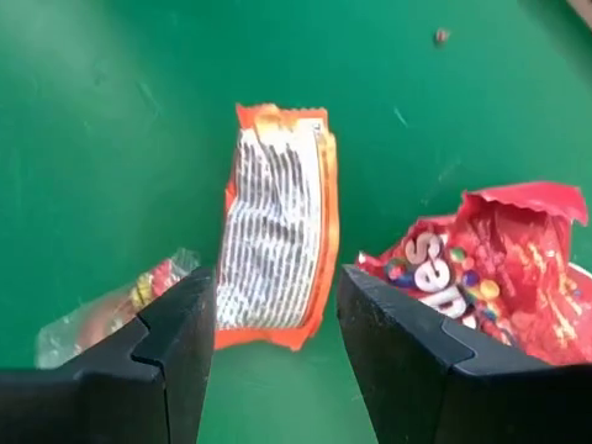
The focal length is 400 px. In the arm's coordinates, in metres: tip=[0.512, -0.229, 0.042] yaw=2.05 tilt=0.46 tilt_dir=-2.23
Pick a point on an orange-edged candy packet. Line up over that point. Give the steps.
Orange-edged candy packet: pixel (279, 234)
Spot straight below the gripper: (291, 282)
Gap right in the image ~ -0.004 m
Gap up in the image ~ 0.014 m
Image right, in the arm's axes = (cos(yaw), sin(yaw)) = (cos(2.05), sin(2.05)) = (-0.461, 0.887)
Image up, in the arm's axes = (-sin(yaw), cos(yaw)) = (-0.887, -0.461)
Move = gap right * image right + gap up * image up = -0.004 * (-0.461, 0.887) + 0.014 * (-0.887, -0.461) = (-0.011, -0.010) m
Goal = tip + move = (0.512, -0.229) + (-0.011, -0.010) = (0.501, -0.239) m
Distance to move = sqrt((-0.011)**2 + (-0.010)**2) = 0.015 m
Lined up already (within 0.02 m)? 0.015 < 0.02, so yes
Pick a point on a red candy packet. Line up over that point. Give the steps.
Red candy packet: pixel (497, 278)
Spot straight below the gripper: (291, 282)
Gap right in the image ~ 0.061 m
Gap up in the image ~ 0.001 m
Image right, in the arm's axes = (cos(yaw), sin(yaw)) = (cos(2.05), sin(2.05)) = (-0.461, 0.887)
Image up, in the arm's axes = (-sin(yaw), cos(yaw)) = (-0.887, -0.461)
Move = gap right * image right + gap up * image up = 0.061 * (-0.461, 0.887) + 0.001 * (-0.887, -0.461) = (-0.029, 0.054) m
Goal = tip + move = (0.512, -0.229) + (-0.029, 0.054) = (0.483, -0.175) m
Distance to move = sqrt((-0.029)**2 + 0.054**2) = 0.061 m
Lined up already (within 0.02 m)? 0.061 >= 0.02, so no
